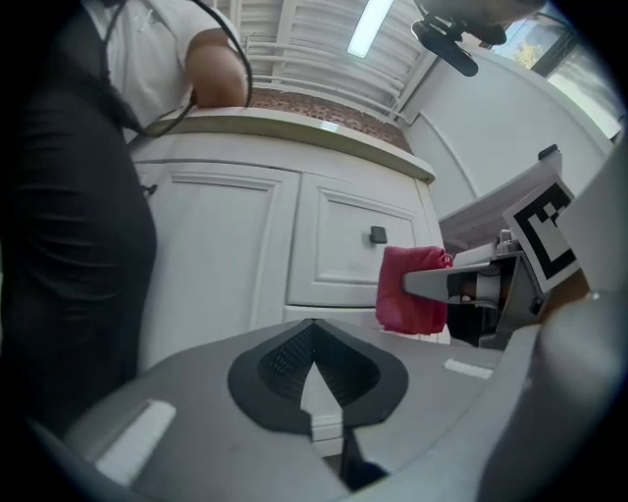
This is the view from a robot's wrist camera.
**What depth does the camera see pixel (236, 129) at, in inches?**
Close to 9.5 in.

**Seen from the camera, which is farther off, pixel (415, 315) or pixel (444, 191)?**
Pixel (444, 191) is further away.

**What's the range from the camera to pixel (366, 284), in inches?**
The depth is 8.4 in.

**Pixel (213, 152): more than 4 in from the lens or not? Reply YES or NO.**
YES

